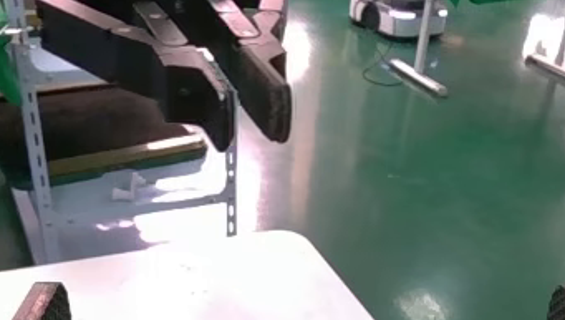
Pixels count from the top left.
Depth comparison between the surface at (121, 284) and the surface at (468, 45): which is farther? the surface at (468, 45)
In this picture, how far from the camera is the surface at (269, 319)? 0.98 m
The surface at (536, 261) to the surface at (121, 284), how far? 1.93 m
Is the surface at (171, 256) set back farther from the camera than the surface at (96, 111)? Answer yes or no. no
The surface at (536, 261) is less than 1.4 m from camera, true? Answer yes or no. no
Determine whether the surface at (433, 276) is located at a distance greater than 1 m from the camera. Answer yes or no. yes
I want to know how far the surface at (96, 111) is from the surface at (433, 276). 1.22 m
